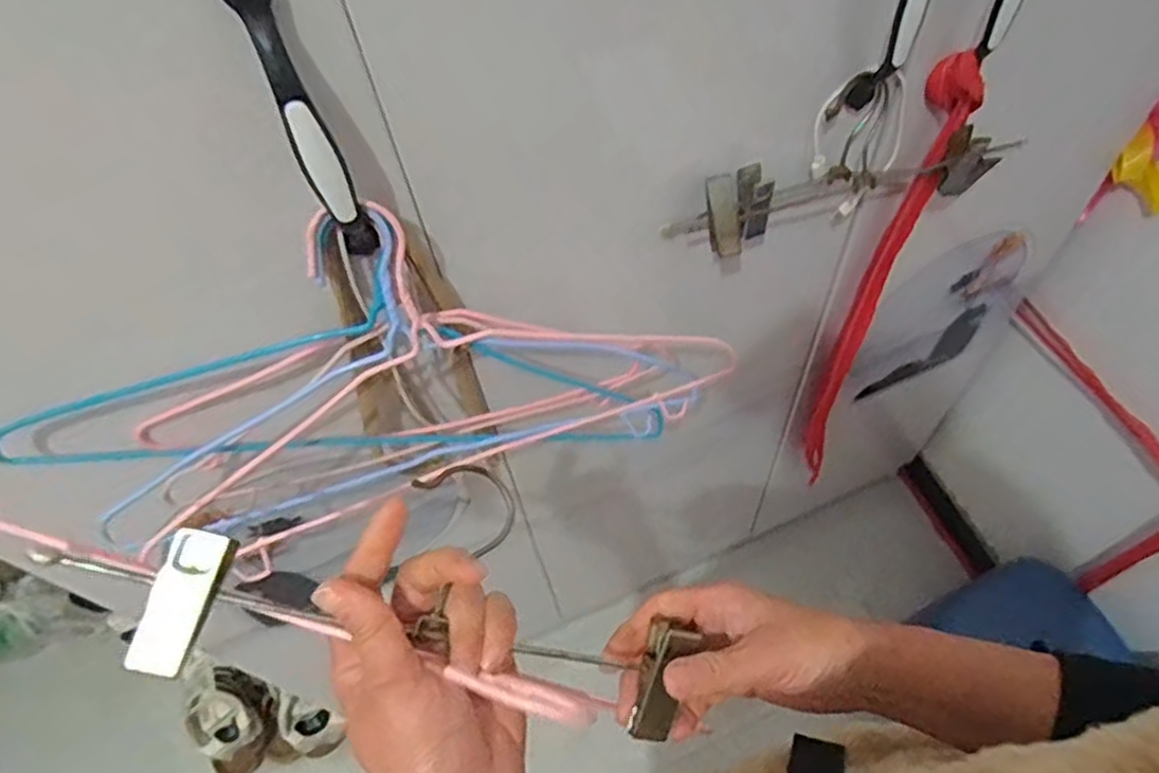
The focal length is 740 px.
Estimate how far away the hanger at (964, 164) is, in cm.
61.0
